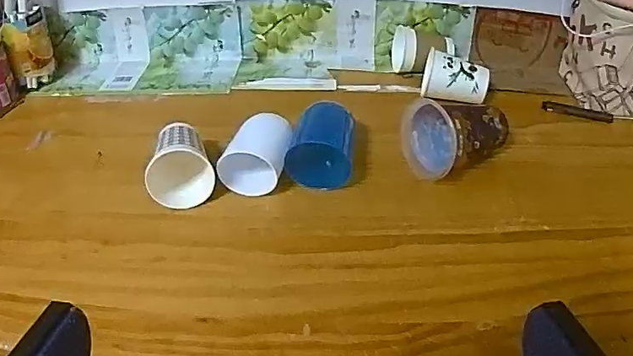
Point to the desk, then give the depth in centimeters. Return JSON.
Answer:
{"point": [300, 261], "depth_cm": 47.6}
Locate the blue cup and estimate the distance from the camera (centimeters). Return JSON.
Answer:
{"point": [321, 148], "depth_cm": 53.4}
